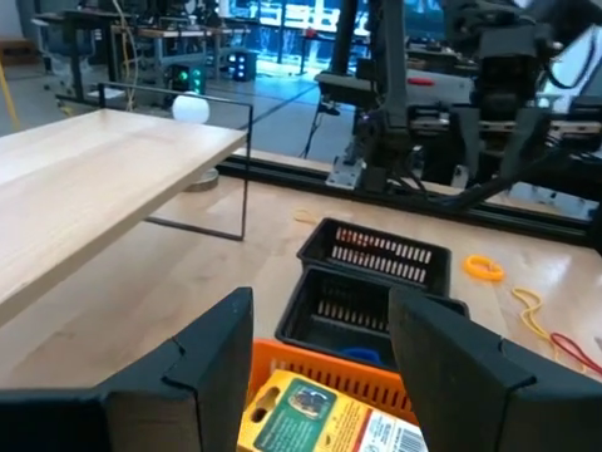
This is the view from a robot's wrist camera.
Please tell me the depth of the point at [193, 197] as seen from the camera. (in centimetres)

Approximately 65.9 cm.

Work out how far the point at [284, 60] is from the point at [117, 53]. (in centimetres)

Approximately 179.8 cm.

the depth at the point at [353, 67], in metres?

Approximately 1.134 m.

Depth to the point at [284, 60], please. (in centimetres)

Approximately 463.4 cm.

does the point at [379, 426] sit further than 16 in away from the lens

No.

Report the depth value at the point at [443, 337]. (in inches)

Approximately 3.0 in.

